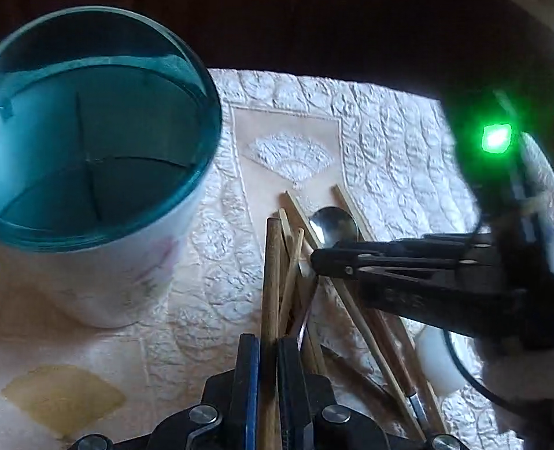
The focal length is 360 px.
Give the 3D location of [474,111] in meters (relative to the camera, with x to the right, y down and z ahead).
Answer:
(0.079, -0.047, 0.122)

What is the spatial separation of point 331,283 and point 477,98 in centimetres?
16.2

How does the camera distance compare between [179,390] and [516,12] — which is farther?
[516,12]

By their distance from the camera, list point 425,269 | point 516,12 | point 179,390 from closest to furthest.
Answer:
point 425,269, point 179,390, point 516,12

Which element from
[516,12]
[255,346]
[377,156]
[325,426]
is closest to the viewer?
[325,426]

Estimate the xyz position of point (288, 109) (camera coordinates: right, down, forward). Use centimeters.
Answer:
(1.0, -9.9, 29.4)

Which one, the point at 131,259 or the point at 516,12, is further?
the point at 516,12

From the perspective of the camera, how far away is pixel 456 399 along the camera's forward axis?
215 millimetres

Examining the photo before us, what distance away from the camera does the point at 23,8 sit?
51.0 centimetres

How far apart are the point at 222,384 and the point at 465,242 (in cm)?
17.5

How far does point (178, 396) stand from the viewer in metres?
0.175

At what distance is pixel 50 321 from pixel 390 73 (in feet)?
3.642

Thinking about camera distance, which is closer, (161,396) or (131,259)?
(131,259)

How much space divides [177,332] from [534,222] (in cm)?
19.2

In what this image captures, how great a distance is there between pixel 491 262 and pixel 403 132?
0.238 meters

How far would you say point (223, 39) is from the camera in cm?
78.5

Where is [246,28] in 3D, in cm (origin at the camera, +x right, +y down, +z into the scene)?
(-7.0, -48.3, 77.6)

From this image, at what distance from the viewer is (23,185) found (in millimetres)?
141

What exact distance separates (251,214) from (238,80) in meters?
0.116

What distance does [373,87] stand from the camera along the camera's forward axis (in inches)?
13.45

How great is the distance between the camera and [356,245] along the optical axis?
0.761 feet

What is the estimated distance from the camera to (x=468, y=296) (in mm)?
124

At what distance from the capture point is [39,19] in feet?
0.401
